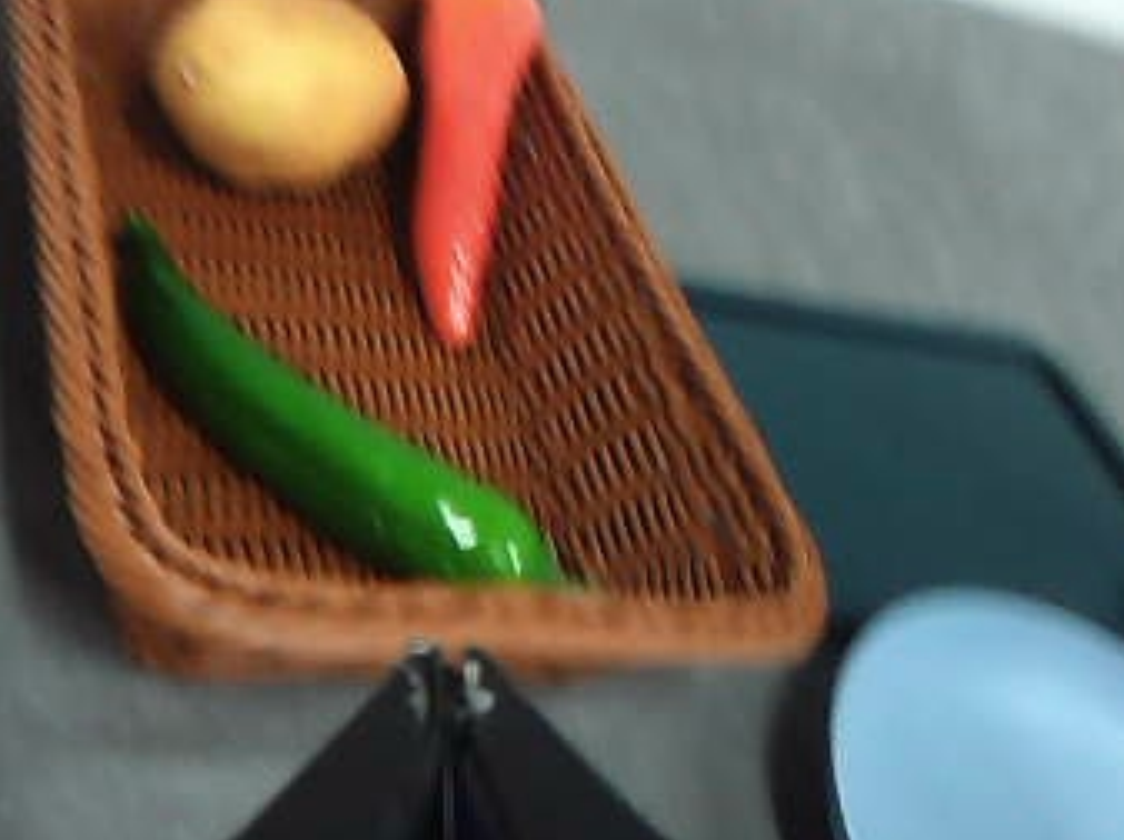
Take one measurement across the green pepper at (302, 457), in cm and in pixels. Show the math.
Actual span ≈ 3.1 cm
Endpoints: (273, 496), (346, 401)
Span in the image = sqrt((346 - 273)^2 + (496 - 401)^2) = 120 px
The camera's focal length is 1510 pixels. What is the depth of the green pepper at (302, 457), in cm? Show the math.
Distance = focal length * actual span / span in the image = 1510 * 3.1 / 120 = 39.0 cm
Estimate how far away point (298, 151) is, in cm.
46.0
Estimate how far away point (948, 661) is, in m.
0.47
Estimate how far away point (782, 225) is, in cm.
66.2
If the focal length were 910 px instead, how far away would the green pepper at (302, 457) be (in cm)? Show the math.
Distance = focal length * actual span / span in the image = 910 * 3.1 / 120 = 23.5 cm
